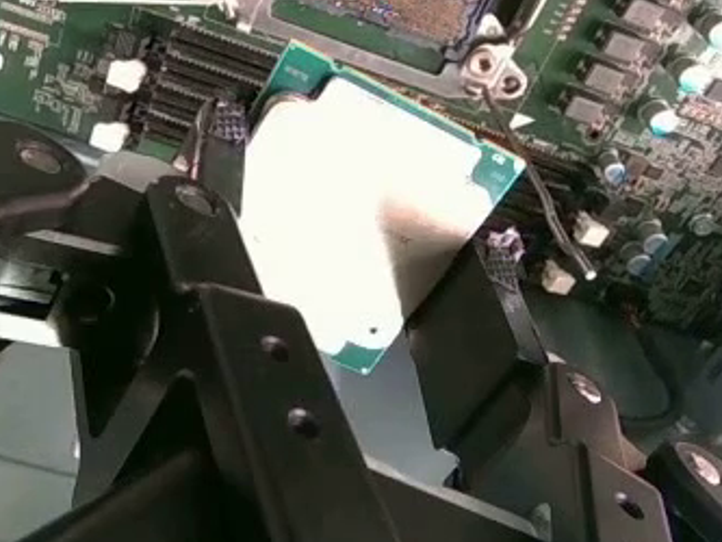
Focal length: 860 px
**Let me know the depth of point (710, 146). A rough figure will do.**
27 cm.

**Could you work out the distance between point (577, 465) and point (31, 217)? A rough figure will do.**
7 cm.

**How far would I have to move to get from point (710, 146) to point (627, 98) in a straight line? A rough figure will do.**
3 cm.

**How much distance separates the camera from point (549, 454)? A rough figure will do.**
11 cm.

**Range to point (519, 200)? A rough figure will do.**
28 cm.

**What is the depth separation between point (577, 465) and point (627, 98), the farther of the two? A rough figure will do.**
16 cm.

